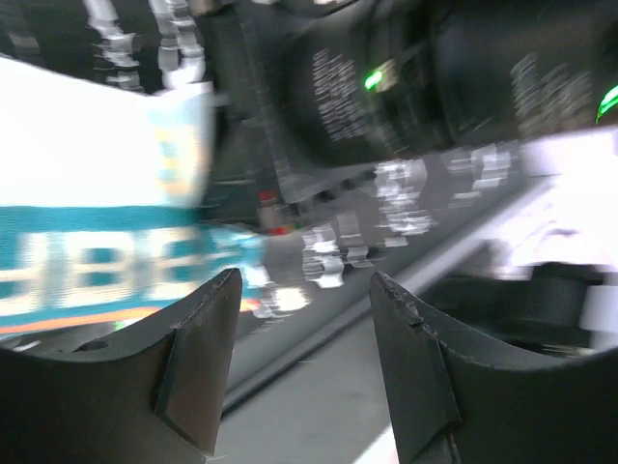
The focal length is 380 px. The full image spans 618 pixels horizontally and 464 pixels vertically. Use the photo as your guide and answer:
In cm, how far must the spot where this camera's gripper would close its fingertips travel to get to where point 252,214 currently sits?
5.3

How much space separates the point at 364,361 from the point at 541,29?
0.994 feet

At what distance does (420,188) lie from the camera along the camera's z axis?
0.388 meters

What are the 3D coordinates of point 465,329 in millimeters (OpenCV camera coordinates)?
(38, 23, 92)

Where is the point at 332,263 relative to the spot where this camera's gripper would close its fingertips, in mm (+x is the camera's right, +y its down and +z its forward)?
(21, 4, 171)

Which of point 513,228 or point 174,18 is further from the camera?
point 513,228

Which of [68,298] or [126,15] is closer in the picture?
[68,298]

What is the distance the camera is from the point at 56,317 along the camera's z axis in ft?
0.631

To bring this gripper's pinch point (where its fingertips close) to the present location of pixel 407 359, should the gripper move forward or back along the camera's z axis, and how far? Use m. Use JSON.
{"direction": "back", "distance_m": 0.048}

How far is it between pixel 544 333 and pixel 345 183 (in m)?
0.224

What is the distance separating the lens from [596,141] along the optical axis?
19.70 inches

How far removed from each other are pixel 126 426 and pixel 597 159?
2.066 feet

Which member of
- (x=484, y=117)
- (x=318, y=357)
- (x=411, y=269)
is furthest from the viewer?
(x=411, y=269)

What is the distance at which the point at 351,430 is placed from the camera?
333 mm

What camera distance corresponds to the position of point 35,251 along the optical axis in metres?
0.183

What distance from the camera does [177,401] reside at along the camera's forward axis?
0.082m

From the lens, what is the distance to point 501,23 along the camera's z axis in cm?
9.3

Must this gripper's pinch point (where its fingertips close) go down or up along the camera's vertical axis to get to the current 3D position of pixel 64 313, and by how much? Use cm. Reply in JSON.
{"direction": "down", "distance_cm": 2.1}

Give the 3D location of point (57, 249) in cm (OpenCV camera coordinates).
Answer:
(-12.8, 0.7, 18.8)

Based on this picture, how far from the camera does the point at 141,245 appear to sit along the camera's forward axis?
21.3cm

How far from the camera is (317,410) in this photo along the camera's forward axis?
1.022 feet

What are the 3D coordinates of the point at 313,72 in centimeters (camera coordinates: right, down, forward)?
(0.1, -5.6, 12.9)

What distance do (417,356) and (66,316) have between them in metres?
0.186

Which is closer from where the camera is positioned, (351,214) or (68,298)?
(68,298)

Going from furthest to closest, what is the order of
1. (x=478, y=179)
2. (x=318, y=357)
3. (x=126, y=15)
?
(x=478, y=179)
(x=318, y=357)
(x=126, y=15)

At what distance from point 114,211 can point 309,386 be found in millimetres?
201

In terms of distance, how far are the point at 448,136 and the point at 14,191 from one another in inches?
7.58
